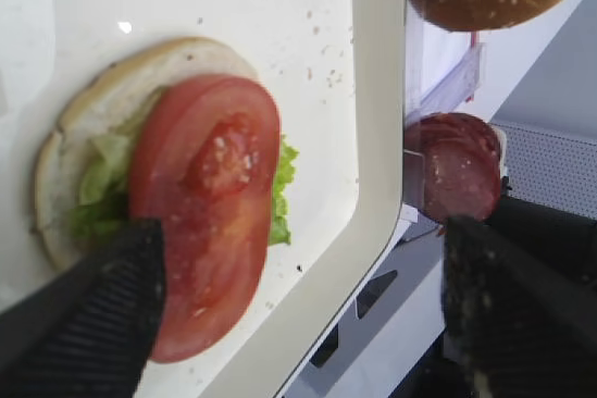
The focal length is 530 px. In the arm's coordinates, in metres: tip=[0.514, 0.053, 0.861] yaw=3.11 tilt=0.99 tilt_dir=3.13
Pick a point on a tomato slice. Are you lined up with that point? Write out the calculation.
Tomato slice: pixel (207, 150)
Spot straight below the gripper: (159, 202)
Error right in the image ≈ 0.018 m
Error up in the image ≈ 0.009 m
Image right, in the arm's axes = (cos(yaw), sin(yaw)) = (cos(3.11), sin(3.11)) = (-1.000, 0.032)
Image up, in the arm's axes = (-sin(yaw), cos(yaw)) = (-0.032, -1.000)
Move = error right · image right + error up · image up = 0.018 · (-1.000, 0.032) + 0.009 · (-0.032, -1.000) = (-0.018, -0.008) m
New position = tip + move = (0.514, 0.053) + (-0.018, -0.008) = (0.496, 0.045) m
Length of the move = √((-0.018)² + (-0.008)²) = 0.01970 m
Lined up (within 0.02 m)? 0.01970 < 0.02, so yes
